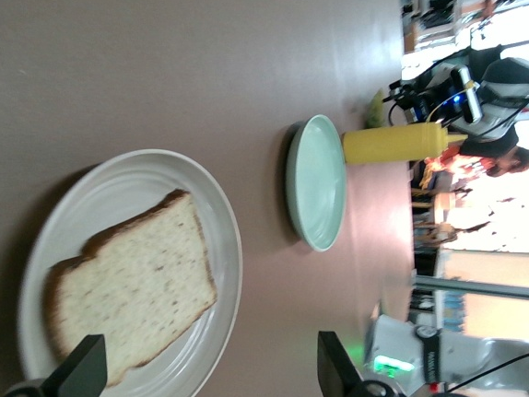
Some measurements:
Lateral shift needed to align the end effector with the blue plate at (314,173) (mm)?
132mm right

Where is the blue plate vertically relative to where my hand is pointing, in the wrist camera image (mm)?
77mm up

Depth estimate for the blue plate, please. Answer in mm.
561mm

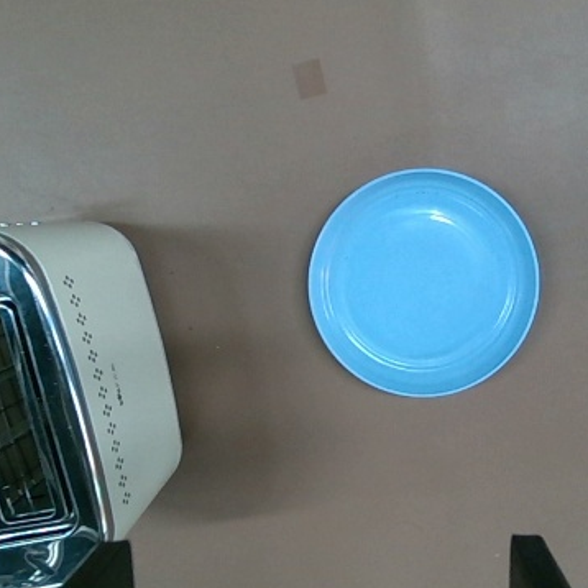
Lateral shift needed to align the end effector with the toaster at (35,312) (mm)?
198mm left

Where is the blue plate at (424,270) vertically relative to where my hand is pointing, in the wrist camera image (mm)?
63mm up

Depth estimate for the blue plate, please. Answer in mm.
564mm

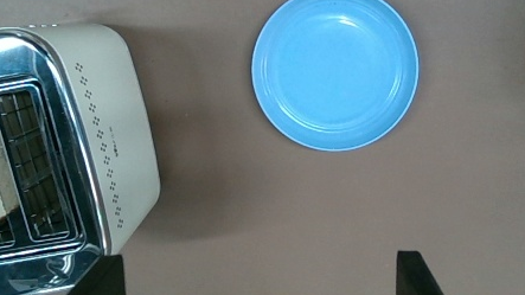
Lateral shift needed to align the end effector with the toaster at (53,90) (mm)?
198mm left

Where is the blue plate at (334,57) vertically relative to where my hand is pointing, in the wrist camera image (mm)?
66mm up

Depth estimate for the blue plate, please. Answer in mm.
564mm

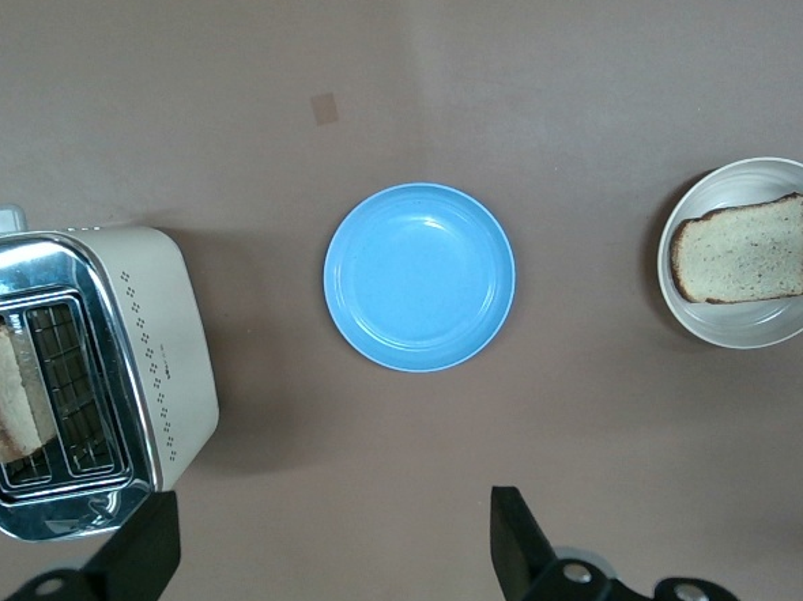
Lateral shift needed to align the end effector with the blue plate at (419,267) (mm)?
61mm right

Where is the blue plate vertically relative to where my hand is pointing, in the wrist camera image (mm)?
63mm up

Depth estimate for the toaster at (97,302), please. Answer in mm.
398mm

